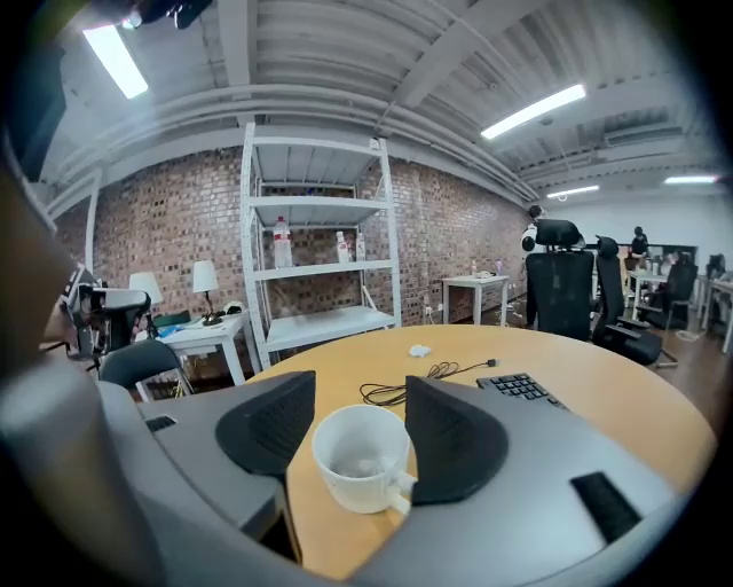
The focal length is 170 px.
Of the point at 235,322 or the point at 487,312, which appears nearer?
the point at 235,322

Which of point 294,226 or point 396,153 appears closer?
point 294,226

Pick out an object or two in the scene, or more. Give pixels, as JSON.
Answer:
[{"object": "white cup", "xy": [357, 490]}]

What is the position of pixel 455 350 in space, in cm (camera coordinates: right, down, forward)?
(24.7, 15.9, 43.7)

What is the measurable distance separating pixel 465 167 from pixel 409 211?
1.454m

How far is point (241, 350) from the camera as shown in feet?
4.475

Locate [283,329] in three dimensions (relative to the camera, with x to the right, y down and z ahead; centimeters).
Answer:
(-57.1, 25.6, 112.8)

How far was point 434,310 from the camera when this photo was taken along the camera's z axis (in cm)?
216.0

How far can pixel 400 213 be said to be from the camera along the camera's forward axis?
1.842m

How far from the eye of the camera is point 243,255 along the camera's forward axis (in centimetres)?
78.7

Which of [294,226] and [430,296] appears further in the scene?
[430,296]

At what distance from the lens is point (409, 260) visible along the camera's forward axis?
1.944m

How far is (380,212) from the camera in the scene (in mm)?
1754

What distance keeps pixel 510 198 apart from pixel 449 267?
8.037 ft

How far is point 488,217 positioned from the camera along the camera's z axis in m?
2.482

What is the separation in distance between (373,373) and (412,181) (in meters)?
2.201

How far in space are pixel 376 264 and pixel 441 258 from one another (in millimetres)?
1404

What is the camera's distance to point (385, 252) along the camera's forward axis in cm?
181.9
